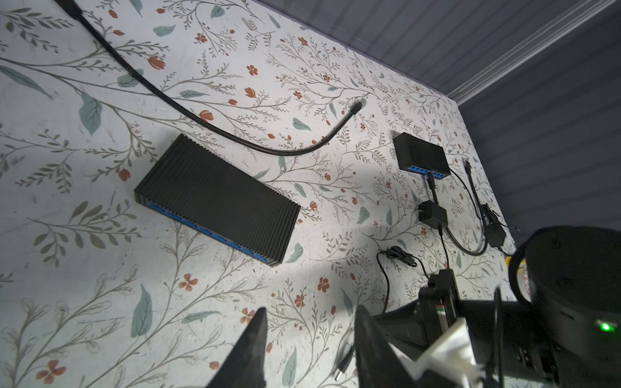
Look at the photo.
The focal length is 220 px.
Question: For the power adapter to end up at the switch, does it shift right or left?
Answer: left

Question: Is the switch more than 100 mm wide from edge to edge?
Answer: no

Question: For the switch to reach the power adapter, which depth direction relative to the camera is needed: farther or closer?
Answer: farther

